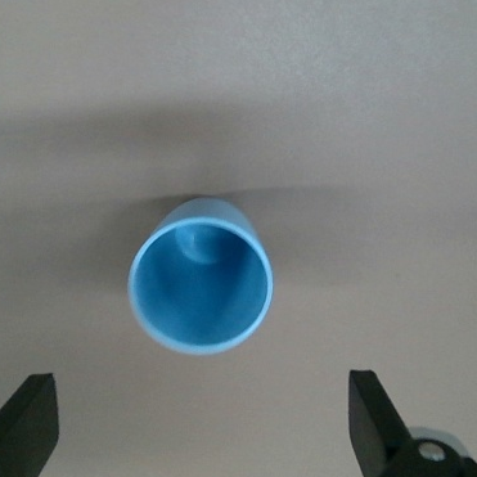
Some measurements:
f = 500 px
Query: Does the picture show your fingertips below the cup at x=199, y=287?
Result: yep
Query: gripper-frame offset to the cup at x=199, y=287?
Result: left 13 mm, then down 25 mm, then forward 190 mm
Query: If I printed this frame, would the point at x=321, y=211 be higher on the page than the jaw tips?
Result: yep
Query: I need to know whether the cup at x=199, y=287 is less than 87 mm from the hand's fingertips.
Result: nope
